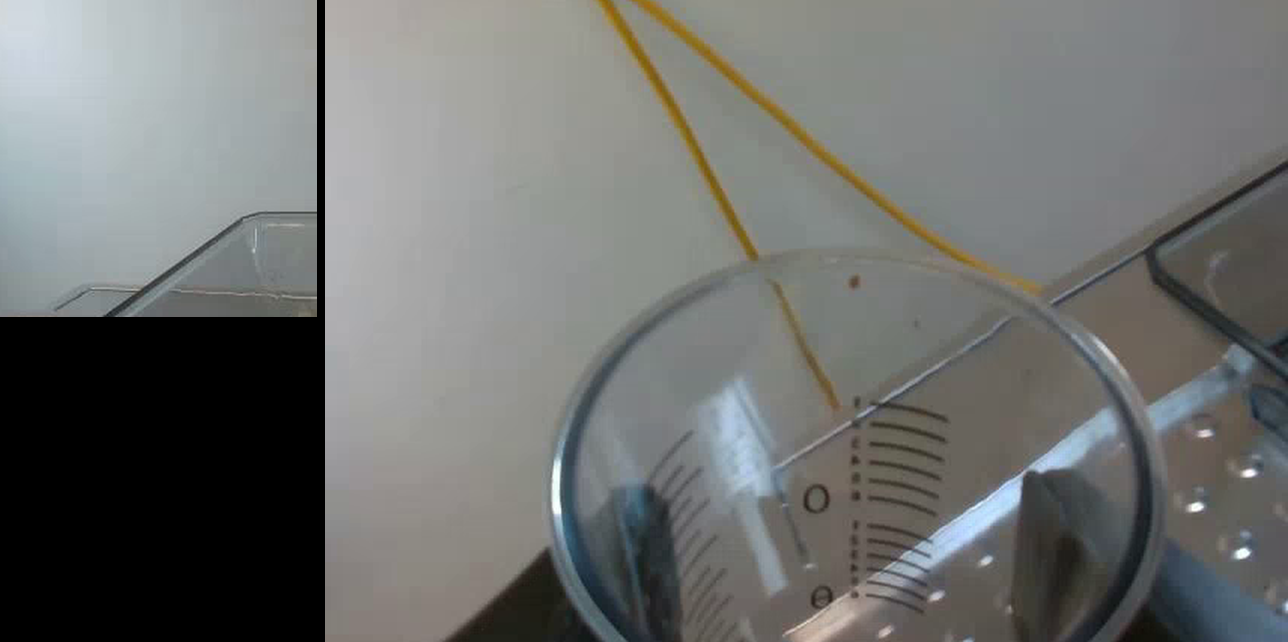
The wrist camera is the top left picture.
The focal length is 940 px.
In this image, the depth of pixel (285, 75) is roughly 1.12 metres.
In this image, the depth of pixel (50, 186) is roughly 1.26 metres.
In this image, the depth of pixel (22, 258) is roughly 1.30 metres.
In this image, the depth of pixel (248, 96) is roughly 1.14 metres.
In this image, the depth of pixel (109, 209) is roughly 1.23 metres.
